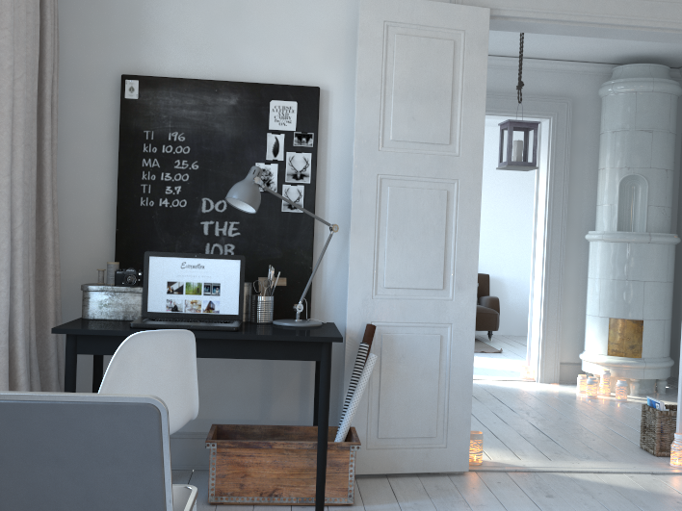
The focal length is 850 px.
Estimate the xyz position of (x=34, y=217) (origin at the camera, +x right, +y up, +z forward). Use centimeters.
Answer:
(-133, 16, 379)

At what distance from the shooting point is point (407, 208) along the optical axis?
13.7 ft

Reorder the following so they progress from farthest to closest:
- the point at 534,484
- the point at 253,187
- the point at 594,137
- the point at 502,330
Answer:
the point at 502,330
the point at 594,137
the point at 534,484
the point at 253,187

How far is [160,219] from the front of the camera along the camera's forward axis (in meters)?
4.17

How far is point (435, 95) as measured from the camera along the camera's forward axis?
419cm

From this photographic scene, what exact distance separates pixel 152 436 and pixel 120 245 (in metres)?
2.42

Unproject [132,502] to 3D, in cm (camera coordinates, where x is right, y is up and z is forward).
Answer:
(-46, -55, 191)

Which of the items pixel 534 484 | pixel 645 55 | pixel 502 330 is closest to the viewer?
pixel 534 484

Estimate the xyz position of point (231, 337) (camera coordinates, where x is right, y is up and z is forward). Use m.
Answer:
(-0.44, -0.33, 3.48)

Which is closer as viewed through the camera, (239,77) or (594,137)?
(239,77)

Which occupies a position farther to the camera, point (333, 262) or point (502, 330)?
point (502, 330)

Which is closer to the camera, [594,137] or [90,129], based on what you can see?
[90,129]

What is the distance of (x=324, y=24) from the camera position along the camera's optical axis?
426cm

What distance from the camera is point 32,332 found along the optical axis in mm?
3710

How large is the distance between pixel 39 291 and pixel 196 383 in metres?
1.16

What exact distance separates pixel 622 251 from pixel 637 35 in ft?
9.13

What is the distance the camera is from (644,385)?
6.97 meters

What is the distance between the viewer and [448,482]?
413 centimetres

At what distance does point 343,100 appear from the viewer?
4.27m

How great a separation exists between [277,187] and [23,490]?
8.19 feet

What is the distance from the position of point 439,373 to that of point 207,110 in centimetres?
172

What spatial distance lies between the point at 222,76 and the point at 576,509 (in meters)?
2.64

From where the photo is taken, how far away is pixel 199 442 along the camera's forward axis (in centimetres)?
424
